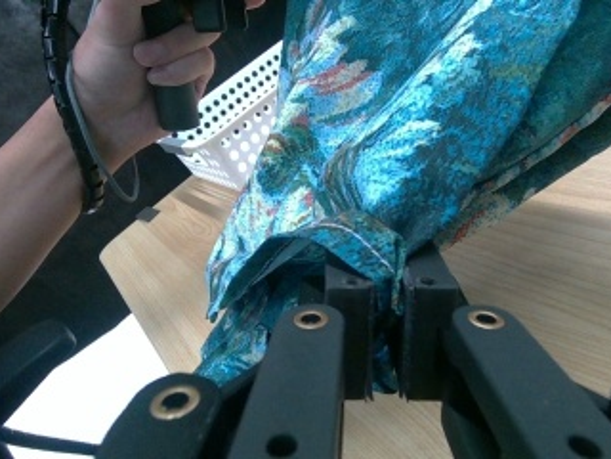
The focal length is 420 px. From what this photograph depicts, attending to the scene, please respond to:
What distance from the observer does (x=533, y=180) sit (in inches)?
4.81

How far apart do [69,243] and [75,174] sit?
944 millimetres

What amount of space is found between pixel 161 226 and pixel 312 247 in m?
0.43

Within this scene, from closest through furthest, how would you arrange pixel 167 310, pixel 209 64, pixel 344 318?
pixel 344 318, pixel 209 64, pixel 167 310

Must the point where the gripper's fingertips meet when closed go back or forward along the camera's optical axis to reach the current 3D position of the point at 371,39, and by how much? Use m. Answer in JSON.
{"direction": "forward", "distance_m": 0.047}

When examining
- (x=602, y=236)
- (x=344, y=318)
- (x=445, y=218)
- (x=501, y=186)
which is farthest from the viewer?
(x=602, y=236)

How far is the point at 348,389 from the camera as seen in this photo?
8.1 cm

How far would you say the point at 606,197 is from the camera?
0.21 m

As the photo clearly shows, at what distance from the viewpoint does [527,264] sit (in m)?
0.21

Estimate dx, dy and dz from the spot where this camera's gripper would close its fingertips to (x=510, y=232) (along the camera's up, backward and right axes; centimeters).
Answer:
(0.7, -11.8, 10.1)

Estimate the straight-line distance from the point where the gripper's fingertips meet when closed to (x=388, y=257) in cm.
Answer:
2.4

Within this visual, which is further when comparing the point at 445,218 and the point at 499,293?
the point at 499,293

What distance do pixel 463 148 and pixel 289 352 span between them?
6.1cm

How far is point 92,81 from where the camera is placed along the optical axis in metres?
0.25

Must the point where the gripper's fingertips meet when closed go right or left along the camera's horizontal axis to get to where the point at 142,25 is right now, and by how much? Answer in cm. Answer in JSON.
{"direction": "left", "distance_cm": 10.8}

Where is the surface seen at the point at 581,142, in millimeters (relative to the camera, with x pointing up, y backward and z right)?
(27, -122, 86)

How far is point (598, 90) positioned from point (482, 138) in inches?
1.46

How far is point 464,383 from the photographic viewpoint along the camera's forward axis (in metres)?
0.07

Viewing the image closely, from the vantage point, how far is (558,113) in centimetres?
10.1

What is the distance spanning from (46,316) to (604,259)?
1.24 m

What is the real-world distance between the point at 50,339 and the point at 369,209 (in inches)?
16.41

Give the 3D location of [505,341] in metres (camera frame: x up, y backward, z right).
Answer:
(-0.018, -0.064, 0.032)

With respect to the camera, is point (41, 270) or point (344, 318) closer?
point (344, 318)

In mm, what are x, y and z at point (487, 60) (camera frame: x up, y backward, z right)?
(39, -92, 42)

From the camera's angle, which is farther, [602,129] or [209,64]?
[209,64]

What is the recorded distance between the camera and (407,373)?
80 mm

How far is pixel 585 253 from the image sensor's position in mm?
196
